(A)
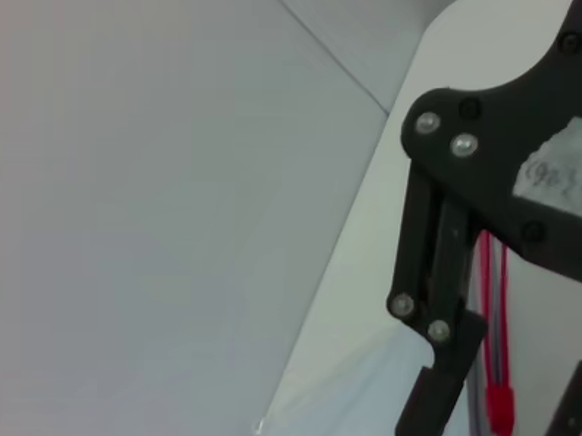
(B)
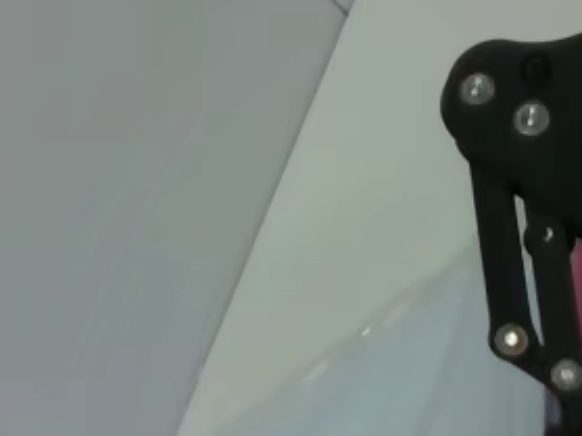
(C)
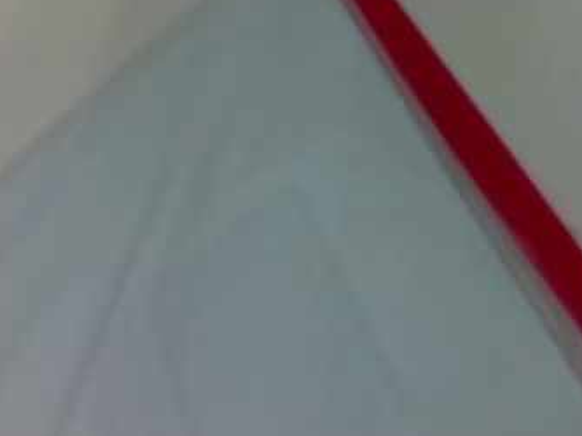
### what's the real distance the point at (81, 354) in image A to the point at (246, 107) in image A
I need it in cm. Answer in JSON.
{"result_cm": 22.6}

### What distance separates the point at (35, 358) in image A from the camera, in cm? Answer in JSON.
{"result_cm": 45.4}

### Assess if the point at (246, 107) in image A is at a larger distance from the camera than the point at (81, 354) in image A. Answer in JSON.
{"result": true}

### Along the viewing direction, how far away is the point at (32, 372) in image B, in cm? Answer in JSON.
{"result_cm": 51.3}

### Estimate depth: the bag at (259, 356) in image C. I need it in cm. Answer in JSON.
{"result_cm": 32.5}

